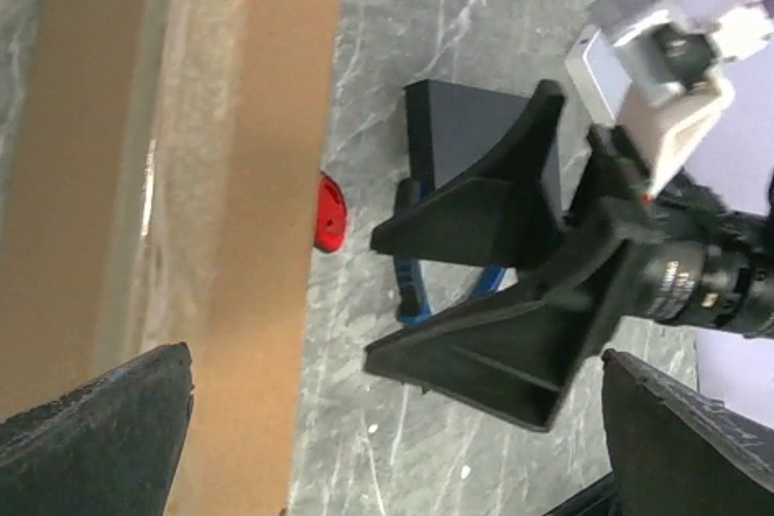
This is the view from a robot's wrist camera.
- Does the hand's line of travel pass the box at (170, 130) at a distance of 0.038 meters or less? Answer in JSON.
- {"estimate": false}
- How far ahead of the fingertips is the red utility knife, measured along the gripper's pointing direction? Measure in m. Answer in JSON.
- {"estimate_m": 0.236}
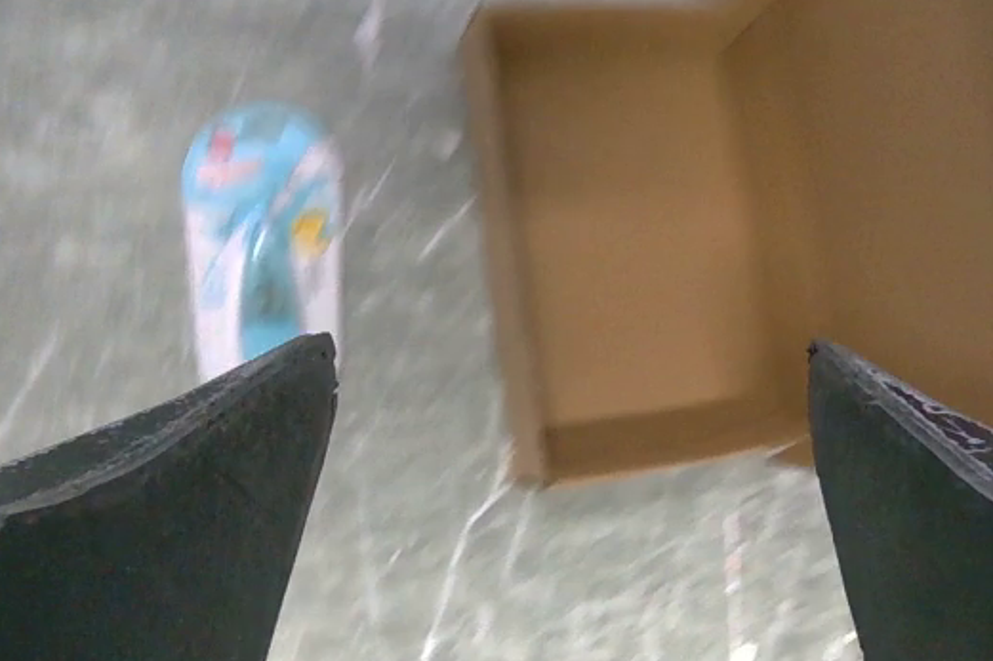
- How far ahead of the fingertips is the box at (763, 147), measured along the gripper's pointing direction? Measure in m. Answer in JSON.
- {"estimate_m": 0.294}
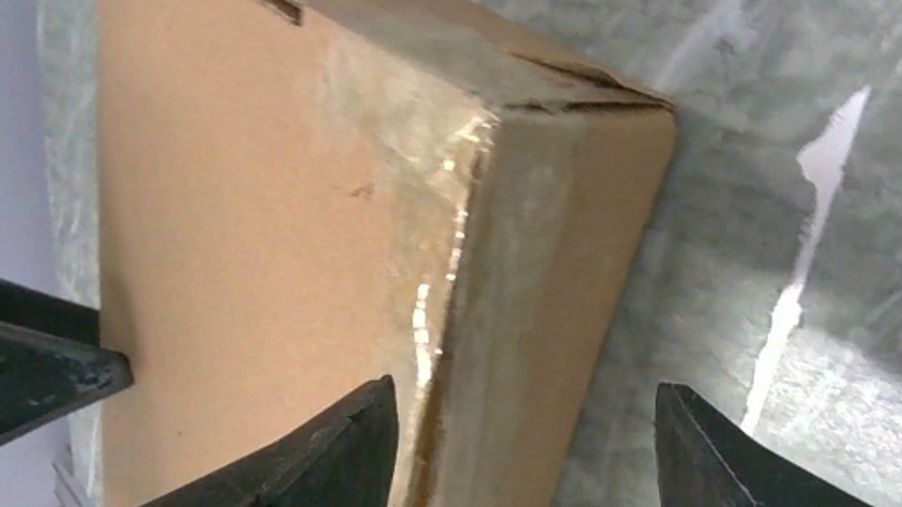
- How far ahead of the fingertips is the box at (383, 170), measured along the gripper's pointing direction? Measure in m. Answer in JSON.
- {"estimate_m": 0.039}
